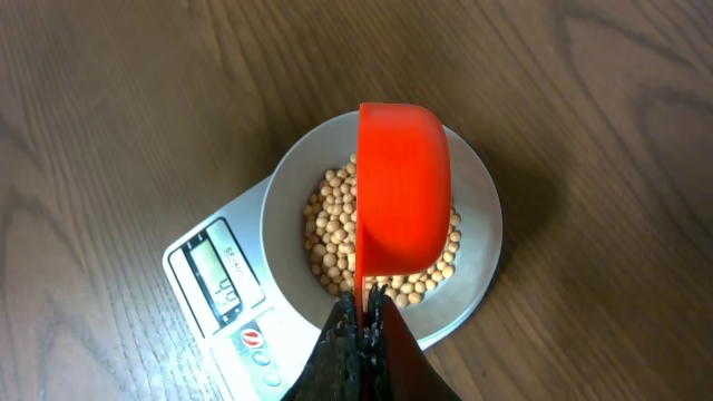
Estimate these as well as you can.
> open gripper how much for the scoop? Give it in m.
Probably around 0.025 meters.
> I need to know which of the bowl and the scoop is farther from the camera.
I think the bowl.
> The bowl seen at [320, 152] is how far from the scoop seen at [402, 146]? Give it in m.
About 0.115 meters apart.
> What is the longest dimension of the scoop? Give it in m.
It's 0.049 meters long.
